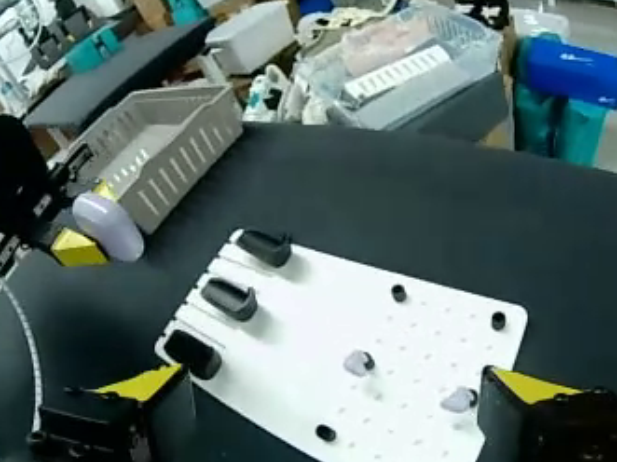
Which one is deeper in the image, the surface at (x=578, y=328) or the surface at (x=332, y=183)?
The surface at (x=332, y=183).
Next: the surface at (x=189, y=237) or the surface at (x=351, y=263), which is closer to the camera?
The surface at (x=351, y=263).
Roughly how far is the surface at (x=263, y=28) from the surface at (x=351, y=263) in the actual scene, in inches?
About 65.0 in.
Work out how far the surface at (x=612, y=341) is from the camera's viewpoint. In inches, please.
About 8.4 in.
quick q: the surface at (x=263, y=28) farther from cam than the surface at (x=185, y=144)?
Yes.
